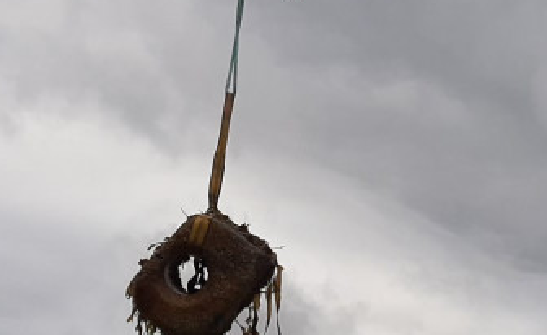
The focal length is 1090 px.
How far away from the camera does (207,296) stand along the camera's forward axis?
21.6 feet

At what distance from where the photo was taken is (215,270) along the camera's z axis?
665 centimetres

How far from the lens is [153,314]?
259 inches

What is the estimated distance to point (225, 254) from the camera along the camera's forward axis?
665 centimetres

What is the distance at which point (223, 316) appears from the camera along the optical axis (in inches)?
258

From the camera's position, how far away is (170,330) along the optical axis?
6.53m

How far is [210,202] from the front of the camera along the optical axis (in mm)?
6959

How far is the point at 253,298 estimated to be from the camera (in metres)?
6.61
